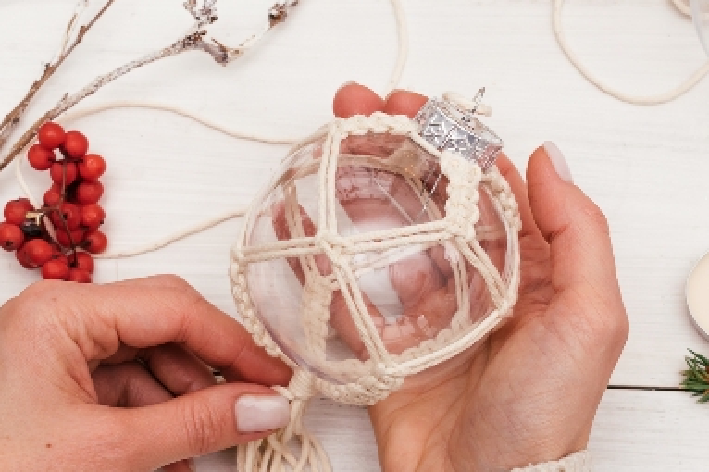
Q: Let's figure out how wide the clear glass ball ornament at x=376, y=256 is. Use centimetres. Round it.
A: I'd say 8 cm.
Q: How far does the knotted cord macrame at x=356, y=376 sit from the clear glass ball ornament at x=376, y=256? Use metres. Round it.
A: 0.04 m or so.
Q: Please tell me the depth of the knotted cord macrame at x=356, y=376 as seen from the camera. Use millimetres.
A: That's 462 mm.
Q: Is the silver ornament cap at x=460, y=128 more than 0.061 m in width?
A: No.
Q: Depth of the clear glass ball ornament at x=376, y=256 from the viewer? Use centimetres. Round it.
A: About 45 cm.
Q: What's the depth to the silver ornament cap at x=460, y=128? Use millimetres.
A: Approximately 455 mm.
